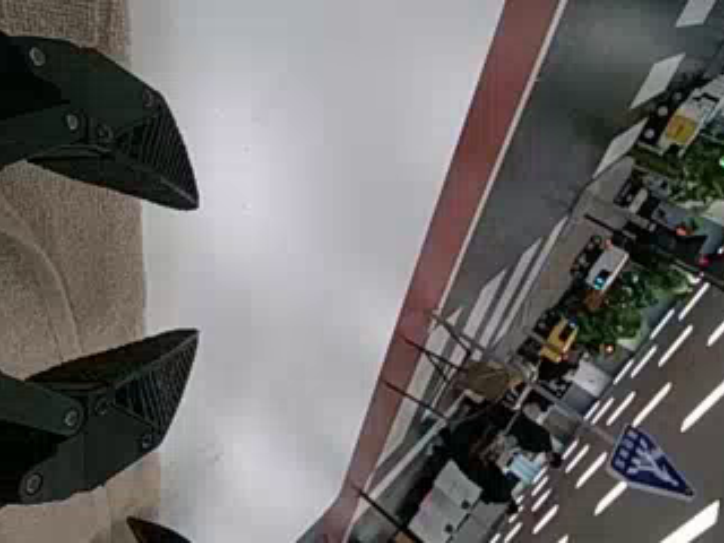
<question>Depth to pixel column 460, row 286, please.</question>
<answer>around 4068 millimetres</answer>
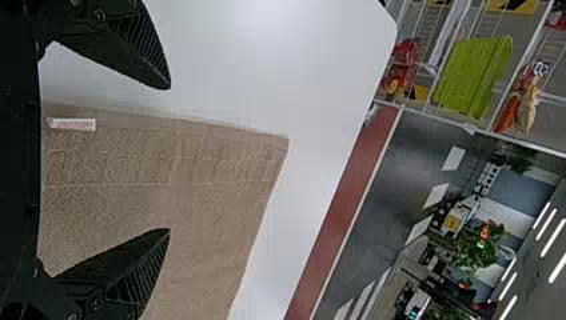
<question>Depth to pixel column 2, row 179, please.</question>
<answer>around 93 millimetres</answer>
